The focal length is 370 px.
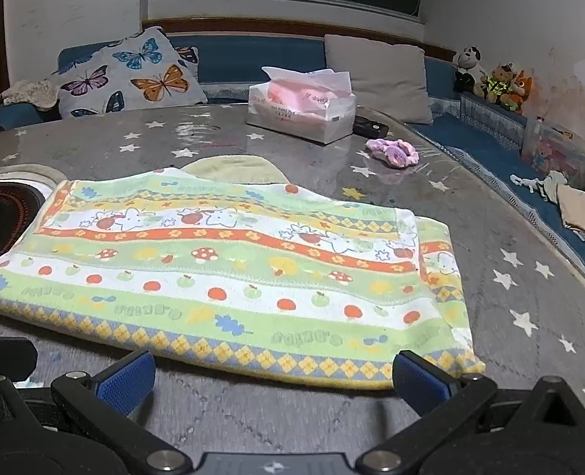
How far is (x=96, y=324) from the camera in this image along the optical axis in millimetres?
160

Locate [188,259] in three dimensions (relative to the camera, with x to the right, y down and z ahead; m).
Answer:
(-0.059, 0.012, 0.201)

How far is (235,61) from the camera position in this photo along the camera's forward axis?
1715 mm

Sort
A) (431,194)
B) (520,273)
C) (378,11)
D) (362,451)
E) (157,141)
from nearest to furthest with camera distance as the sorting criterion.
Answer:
1. (362,451)
2. (520,273)
3. (431,194)
4. (157,141)
5. (378,11)

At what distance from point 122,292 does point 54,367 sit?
0.06 meters

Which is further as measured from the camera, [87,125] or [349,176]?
[87,125]

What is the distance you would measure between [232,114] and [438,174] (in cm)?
30.6

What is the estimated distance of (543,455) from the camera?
0.149 ft

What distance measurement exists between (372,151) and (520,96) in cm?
196.9

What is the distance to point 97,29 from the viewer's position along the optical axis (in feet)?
5.04

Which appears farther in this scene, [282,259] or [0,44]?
[0,44]

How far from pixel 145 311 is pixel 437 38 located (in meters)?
3.05

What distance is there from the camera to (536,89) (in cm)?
165.3

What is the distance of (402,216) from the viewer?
27.6 cm

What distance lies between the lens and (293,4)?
2.21 m

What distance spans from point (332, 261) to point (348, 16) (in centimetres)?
273.6

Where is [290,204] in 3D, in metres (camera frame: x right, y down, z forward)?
(-0.002, -0.025, 0.276)

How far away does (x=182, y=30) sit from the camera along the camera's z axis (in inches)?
72.89

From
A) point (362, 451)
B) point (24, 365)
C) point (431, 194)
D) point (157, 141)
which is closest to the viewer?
point (24, 365)

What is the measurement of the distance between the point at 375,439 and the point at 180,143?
1.250 feet

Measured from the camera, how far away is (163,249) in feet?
0.69

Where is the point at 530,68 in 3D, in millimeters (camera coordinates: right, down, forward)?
(1409, -1019, 1659)

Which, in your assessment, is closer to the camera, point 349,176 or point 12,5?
point 349,176
